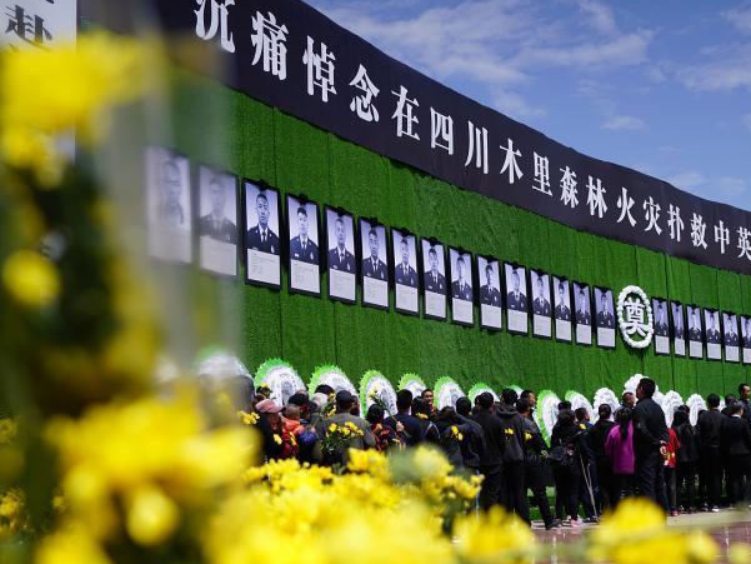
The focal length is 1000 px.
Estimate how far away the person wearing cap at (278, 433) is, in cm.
573.8
